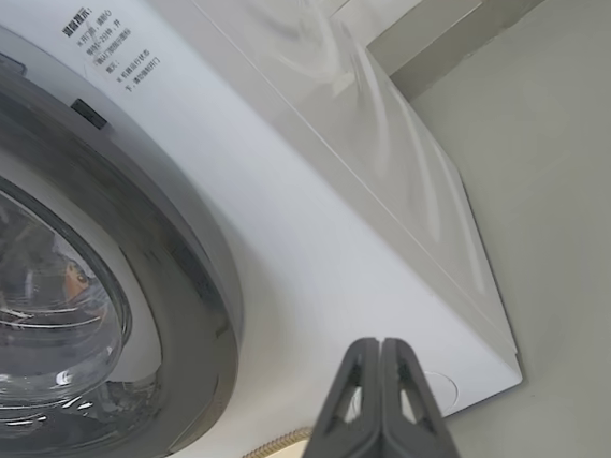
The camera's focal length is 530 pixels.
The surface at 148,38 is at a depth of 29.6 cm.
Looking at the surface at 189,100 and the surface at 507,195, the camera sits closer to the surface at 189,100.
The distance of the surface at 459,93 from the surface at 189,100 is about 69.7 cm.
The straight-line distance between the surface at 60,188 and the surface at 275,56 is 17.2 cm.
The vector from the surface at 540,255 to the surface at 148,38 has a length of 44.7 cm.
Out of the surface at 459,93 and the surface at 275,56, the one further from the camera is the surface at 459,93.
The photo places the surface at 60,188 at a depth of 30.0 cm.
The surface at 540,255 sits 55.0 cm from the camera.
